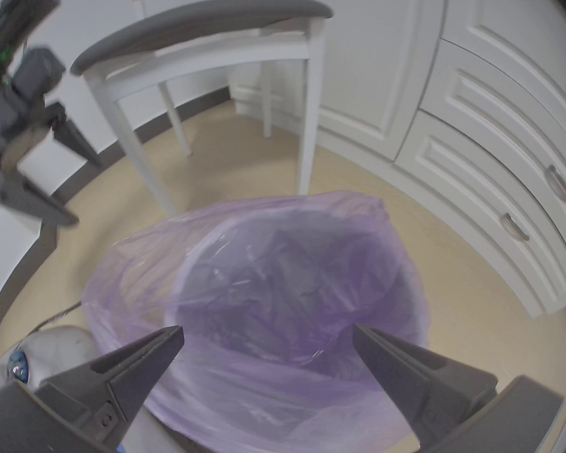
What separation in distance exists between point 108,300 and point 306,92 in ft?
2.179

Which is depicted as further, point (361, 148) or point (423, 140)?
point (361, 148)

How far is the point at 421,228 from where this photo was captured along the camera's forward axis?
0.478 metres

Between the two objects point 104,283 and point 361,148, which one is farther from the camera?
point 361,148

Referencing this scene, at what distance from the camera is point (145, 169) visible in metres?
0.288

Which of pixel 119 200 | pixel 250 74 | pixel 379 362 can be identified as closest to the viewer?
pixel 379 362

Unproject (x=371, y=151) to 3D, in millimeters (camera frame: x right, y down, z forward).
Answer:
(285, -241, 547)

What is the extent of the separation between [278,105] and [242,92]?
0.701 feet

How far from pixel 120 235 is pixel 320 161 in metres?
0.714

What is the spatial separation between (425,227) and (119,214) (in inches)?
39.07

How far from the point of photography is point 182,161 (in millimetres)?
641

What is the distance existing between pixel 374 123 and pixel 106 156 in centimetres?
112.2

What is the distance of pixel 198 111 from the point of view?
2.918ft

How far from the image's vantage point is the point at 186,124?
2.734ft

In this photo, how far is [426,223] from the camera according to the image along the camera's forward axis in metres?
0.488

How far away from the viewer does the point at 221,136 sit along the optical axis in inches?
28.83

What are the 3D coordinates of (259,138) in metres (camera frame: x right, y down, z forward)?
(-0.089, -0.358, 0.711)

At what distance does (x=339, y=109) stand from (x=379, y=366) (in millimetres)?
639

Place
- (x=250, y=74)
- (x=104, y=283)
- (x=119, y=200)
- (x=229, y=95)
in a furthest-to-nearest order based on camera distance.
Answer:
(x=229, y=95) > (x=250, y=74) > (x=119, y=200) > (x=104, y=283)

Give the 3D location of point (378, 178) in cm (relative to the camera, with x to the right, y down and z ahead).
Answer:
(32.7, -16.4, 58.8)

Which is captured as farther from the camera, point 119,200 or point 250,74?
point 250,74

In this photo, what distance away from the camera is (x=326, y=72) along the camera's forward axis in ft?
1.491

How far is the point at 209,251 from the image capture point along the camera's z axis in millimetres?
168
